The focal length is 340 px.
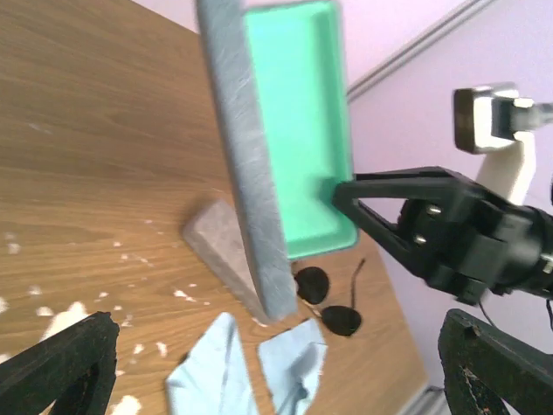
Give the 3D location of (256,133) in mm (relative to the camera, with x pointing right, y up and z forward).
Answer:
(-9, 33, 151)

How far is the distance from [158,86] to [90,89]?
4.04 inches

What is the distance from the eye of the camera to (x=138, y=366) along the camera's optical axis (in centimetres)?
30.6

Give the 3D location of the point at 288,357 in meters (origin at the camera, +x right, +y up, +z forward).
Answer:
(0.016, -0.194, 0.438)

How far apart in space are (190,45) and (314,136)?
440mm

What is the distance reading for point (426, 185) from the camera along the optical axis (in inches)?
8.42

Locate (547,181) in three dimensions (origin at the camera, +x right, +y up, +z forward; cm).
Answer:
(49.8, 4.8, 62.6)

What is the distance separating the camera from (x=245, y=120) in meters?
0.15

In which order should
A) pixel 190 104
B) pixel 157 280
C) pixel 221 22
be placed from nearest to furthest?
pixel 221 22 → pixel 157 280 → pixel 190 104

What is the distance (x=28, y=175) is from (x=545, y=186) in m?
0.79

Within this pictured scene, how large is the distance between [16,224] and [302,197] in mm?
241

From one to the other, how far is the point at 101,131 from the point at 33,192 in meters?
0.11

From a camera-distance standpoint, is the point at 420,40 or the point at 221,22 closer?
the point at 221,22

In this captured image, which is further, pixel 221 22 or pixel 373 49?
pixel 373 49

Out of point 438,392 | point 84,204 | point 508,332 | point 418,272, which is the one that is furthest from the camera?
point 438,392

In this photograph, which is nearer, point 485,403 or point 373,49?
point 485,403

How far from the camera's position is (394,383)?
591 mm

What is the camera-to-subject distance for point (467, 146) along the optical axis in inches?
8.36

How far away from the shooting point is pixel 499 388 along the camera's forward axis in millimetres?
70

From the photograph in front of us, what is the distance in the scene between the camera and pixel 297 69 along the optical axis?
0.21 metres

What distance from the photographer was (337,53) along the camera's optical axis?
20.9 cm

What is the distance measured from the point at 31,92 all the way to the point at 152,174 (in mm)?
141

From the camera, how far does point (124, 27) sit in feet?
1.56
